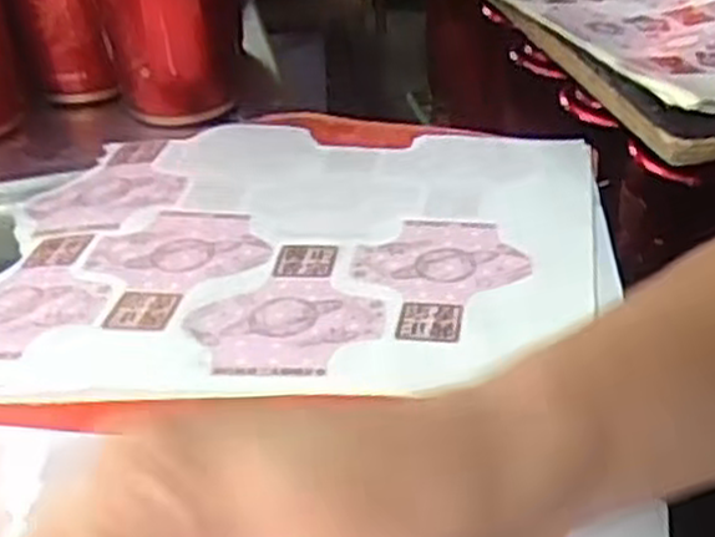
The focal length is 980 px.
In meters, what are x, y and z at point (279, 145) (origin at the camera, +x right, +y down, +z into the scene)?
(-0.044, -0.074, 0.606)

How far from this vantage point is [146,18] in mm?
634

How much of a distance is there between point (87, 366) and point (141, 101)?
0.842ft

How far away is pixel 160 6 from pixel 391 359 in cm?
30.8

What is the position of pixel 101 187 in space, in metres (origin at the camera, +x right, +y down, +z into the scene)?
(-0.136, -0.045, 0.574)

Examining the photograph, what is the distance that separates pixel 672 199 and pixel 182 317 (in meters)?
0.30

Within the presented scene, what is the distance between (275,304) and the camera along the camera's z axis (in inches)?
18.53

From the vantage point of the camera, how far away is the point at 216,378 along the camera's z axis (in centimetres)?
43.2

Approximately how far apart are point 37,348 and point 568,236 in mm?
257

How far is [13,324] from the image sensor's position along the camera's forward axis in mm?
476

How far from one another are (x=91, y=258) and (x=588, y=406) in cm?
32.7

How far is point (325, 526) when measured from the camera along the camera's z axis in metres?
0.19

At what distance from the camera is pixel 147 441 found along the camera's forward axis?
193 millimetres

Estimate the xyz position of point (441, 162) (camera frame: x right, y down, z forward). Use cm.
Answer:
(5.1, -6.3, 57.9)

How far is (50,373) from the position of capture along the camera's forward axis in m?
0.44

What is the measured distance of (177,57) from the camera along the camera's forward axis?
0.66 metres

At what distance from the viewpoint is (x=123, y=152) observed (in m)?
0.60

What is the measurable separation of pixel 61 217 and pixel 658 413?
38.8cm
